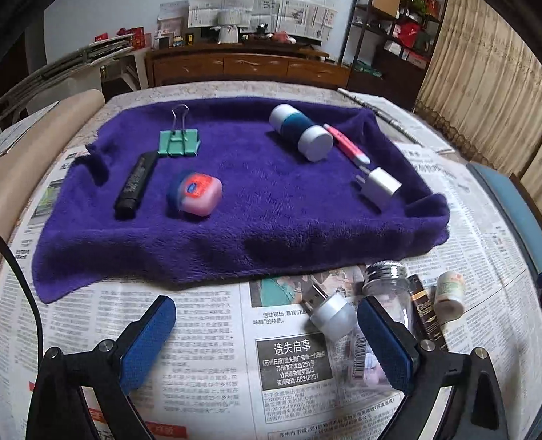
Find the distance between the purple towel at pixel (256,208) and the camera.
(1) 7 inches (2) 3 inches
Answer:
1
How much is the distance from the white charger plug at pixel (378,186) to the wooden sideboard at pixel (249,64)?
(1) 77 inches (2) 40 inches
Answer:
1
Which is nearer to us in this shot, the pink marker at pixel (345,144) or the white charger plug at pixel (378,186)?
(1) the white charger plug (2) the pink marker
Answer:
1
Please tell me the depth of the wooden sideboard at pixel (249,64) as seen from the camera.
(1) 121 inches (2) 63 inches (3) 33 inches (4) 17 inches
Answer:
2
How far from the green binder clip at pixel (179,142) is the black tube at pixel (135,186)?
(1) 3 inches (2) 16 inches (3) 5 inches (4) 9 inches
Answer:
1
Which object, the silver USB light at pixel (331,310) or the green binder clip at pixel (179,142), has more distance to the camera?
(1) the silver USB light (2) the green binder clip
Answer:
2
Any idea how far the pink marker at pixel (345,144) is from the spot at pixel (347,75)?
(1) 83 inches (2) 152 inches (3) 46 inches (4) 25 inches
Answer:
1
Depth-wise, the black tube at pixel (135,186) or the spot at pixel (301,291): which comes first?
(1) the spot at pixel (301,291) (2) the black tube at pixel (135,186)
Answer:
1
